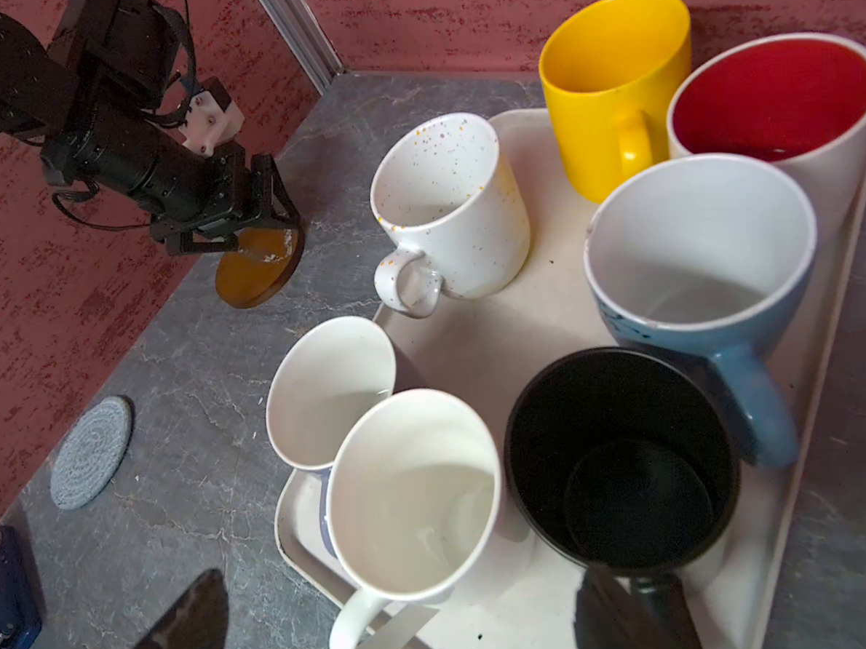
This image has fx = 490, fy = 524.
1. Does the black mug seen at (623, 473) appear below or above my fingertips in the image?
above
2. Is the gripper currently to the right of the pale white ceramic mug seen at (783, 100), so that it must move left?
nope
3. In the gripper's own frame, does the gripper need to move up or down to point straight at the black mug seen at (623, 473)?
down
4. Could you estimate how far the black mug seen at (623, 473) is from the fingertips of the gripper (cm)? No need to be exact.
roughly 21 cm
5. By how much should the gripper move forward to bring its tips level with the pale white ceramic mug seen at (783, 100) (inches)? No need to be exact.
roughly 9 in
